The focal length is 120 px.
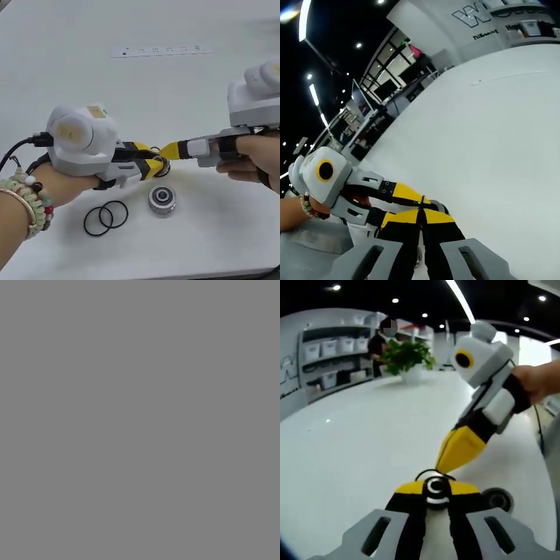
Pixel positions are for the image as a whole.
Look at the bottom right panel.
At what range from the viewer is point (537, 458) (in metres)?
0.138

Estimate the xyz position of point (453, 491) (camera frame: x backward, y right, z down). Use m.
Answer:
(-0.084, 0.025, 0.057)

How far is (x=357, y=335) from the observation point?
1.998m

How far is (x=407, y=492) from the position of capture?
0.271 ft

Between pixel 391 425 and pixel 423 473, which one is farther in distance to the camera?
pixel 391 425

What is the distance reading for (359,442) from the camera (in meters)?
0.227

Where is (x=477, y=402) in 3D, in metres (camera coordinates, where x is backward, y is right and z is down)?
(-0.145, 0.073, -0.022)

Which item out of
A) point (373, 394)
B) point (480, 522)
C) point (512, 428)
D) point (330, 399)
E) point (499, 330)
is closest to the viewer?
point (480, 522)

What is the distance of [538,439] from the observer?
17.9 cm

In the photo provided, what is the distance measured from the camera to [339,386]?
1701mm

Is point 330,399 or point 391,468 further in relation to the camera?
point 330,399

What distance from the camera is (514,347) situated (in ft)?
10.474

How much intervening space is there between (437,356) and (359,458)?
17.538ft

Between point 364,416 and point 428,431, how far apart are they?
0.680ft

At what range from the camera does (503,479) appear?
12.4 cm

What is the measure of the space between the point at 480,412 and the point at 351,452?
0.216 meters

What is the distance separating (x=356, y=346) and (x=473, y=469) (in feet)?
7.947
